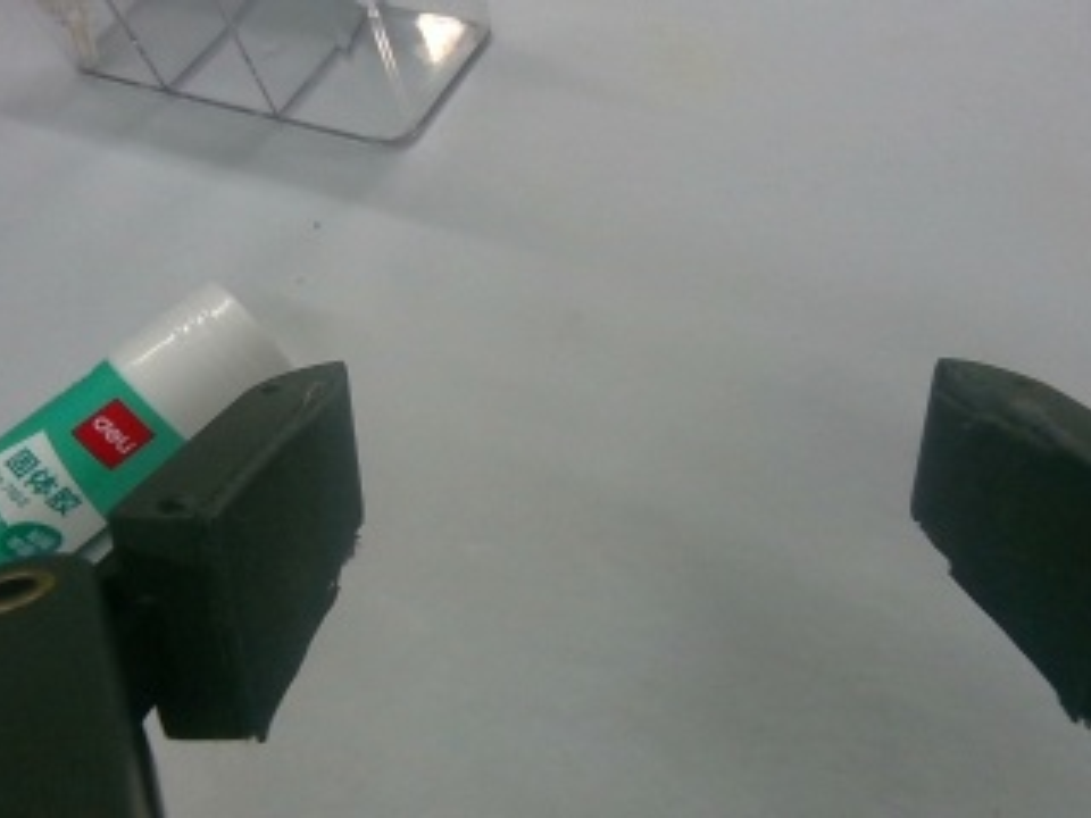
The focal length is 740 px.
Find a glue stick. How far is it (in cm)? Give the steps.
Location: (22, 502)
Endpoints: (7, 433), (87, 540)
Size in pixels = √((87 − 7)² + (540 − 433)²) = 134 px
Physical size ≈ 2.4 cm
Distance from the camera = focal length × physical size / size in pixels = 740 × 2.4 / 134 = 13.3 cm
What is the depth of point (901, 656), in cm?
13.0
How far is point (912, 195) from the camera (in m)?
0.18
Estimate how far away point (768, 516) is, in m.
0.14
